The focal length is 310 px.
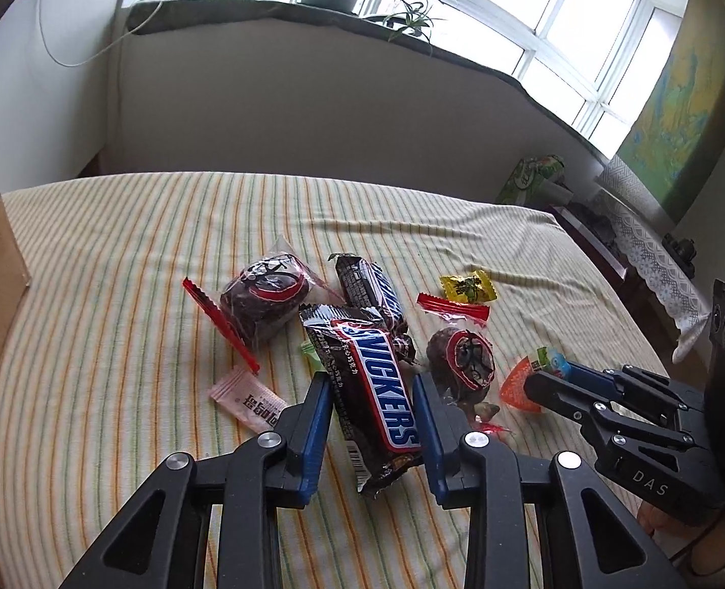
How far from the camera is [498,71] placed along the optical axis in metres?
0.571

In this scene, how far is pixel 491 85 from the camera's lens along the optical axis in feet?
1.963

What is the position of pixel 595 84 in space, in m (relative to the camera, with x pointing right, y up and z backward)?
(1.513, 1.402, -1.260)

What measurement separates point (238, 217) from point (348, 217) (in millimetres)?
87

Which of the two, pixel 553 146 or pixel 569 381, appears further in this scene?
pixel 553 146

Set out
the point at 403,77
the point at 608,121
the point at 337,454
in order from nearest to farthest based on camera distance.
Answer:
the point at 337,454, the point at 403,77, the point at 608,121

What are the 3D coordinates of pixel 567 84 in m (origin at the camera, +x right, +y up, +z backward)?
(1.256, 1.322, -1.297)

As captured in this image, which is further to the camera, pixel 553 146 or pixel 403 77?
pixel 553 146

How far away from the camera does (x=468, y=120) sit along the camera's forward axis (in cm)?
66.8

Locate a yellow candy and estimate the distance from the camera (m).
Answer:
(465, 288), 0.219 m

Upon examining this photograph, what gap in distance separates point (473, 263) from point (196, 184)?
0.243 m

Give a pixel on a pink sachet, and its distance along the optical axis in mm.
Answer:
[250,399], 125 mm

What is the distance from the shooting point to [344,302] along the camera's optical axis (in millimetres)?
162

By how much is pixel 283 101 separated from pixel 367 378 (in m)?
0.622

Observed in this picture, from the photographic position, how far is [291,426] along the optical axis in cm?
8.5

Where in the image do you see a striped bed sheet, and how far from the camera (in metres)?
(125, 247), 0.155 metres

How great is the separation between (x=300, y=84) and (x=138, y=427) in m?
0.635

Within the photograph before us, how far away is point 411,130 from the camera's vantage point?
2.159 ft

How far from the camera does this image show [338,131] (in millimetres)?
618

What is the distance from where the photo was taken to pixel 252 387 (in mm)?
129
